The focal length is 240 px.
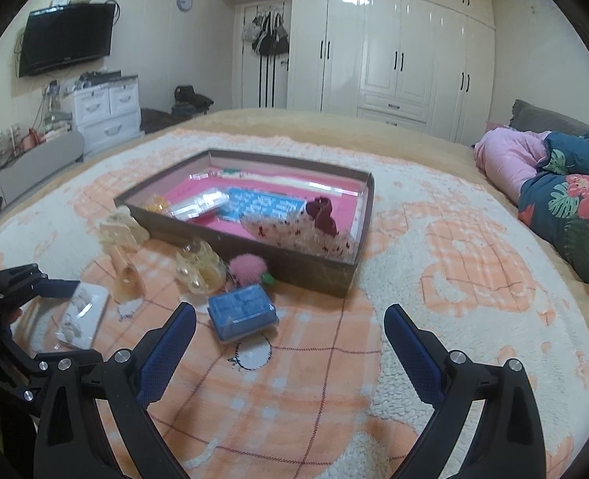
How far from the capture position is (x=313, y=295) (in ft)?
0.645

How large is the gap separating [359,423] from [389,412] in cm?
2.0

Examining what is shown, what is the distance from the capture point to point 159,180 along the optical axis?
1.037 ft

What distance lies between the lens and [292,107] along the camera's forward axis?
7.900 ft

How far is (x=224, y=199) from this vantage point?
0.285m

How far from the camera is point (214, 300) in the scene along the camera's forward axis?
153 mm

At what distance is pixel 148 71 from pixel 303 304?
7.976ft

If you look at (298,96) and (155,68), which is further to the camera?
(298,96)

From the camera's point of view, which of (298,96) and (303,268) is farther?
(298,96)

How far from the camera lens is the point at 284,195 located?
34.0 centimetres

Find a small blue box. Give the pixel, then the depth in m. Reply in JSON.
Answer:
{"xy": [242, 312], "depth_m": 0.148}

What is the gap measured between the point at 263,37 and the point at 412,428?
3573mm

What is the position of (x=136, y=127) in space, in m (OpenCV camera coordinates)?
(-1.116, -0.799, 1.273)

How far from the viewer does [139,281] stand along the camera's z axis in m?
0.172

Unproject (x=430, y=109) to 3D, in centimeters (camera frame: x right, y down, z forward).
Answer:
(147.8, -140.2, 198.0)

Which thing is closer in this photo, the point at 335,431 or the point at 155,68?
the point at 335,431

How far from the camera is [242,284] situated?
0.171 m

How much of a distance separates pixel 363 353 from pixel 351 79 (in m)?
2.680
